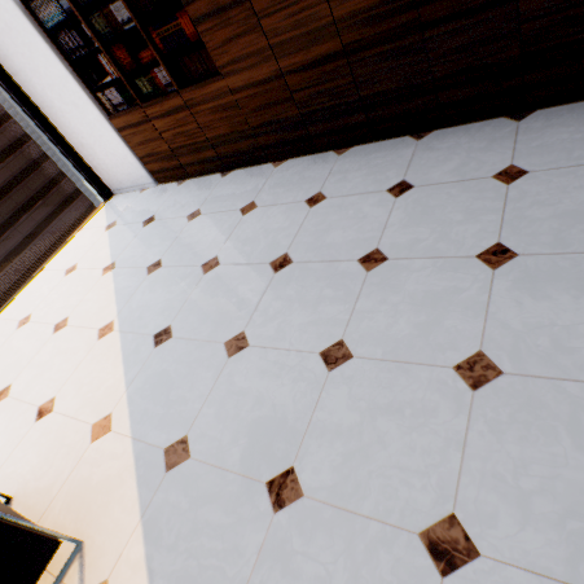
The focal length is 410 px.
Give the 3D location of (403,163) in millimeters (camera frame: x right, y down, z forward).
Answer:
(904, -1034, 3337)

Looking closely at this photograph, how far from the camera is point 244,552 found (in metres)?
1.82

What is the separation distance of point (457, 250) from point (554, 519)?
148cm

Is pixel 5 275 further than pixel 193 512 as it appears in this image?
Yes

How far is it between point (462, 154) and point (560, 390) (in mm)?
1998

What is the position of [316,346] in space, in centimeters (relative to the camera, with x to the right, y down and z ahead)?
(15, 32, 244)

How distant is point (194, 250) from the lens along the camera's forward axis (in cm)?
389

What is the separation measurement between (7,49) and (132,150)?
1564 mm

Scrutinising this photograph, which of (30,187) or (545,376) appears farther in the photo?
(30,187)

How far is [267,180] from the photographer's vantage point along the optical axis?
4.21 metres

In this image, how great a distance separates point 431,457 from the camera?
1.73m

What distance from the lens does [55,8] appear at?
4097 millimetres

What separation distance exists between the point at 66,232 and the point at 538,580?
228ft

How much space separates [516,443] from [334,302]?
1292 mm

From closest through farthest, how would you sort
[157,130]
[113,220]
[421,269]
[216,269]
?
[421,269], [216,269], [157,130], [113,220]

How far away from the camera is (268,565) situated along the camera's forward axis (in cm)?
174

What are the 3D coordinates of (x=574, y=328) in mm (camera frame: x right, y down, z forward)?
(1279, 165, 1833)

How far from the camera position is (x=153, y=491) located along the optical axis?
2259mm

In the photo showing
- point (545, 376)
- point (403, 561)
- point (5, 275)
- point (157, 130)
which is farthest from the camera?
point (5, 275)

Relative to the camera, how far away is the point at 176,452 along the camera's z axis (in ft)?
7.77

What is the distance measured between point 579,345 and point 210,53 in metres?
3.64

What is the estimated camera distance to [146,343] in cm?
322
